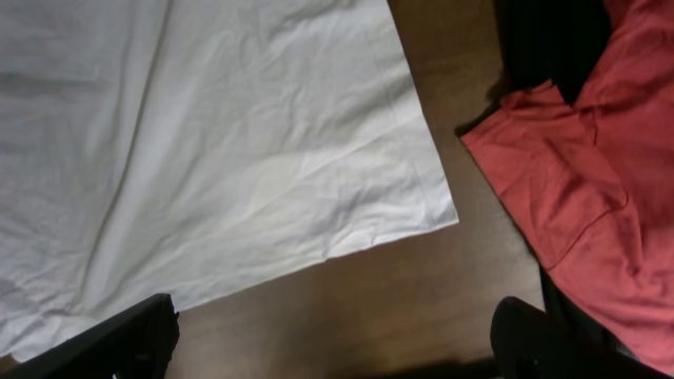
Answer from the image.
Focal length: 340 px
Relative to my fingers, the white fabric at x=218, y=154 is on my left.
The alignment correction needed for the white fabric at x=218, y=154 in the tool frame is 124 mm to the left and 45 mm down.
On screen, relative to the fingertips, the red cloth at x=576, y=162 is higher.
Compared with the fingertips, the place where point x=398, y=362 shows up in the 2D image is lower.
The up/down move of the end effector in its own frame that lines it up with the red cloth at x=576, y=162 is 26 mm down.
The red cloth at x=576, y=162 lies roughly 280 mm from the fingertips.
